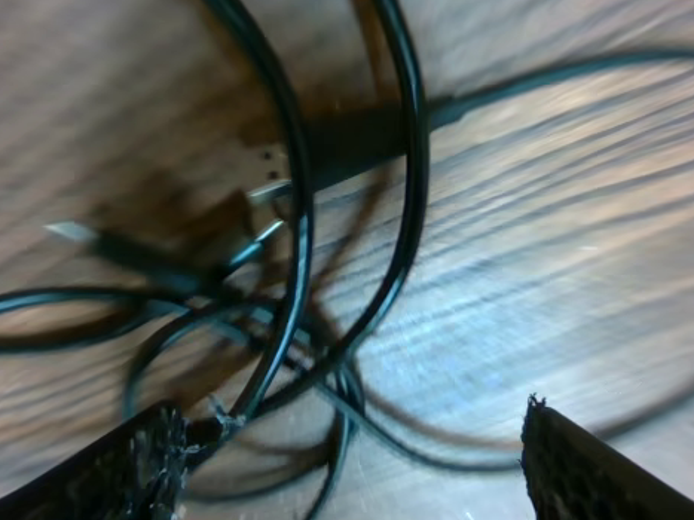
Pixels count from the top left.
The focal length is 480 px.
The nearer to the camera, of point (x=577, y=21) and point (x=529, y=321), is point (x=577, y=21).
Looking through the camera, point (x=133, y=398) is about 139 mm away.
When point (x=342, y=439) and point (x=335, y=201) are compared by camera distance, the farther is point (x=342, y=439).
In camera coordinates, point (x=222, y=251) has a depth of 121 mm.
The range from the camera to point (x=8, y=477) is 150 mm.
